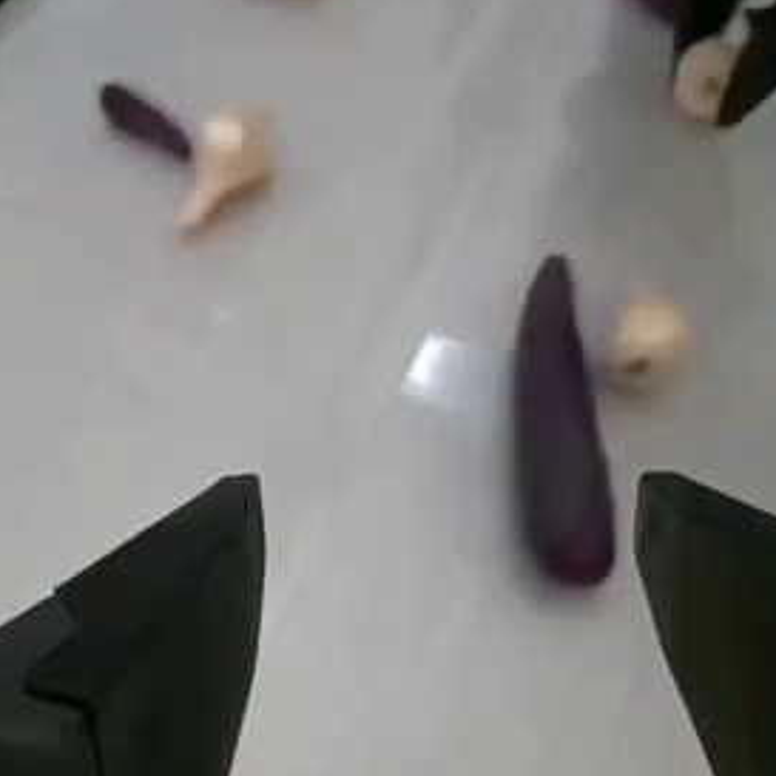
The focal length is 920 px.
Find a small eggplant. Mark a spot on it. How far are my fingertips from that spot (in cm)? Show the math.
Where the fingertips would meet: pixel (448, 532), depth ~ 11.0 cm
Small eggplant: pixel (561, 459), depth ~ 35.2 cm
Forward = object depth - fingertip depth = 35.2 - 11.0 = 24.2 cm
Right of the fingertips ~ 6.5 cm
Down from the fingertips ~ 1.5 cm
Straight-line distance = sqrt(forward**2 + right**2 + down**2) = sqrt(24.2**2 + 6.5**2 + 1.5**2) = 25.1 cm
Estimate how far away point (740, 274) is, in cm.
45.2
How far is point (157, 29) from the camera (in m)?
0.528
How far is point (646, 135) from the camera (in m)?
0.500
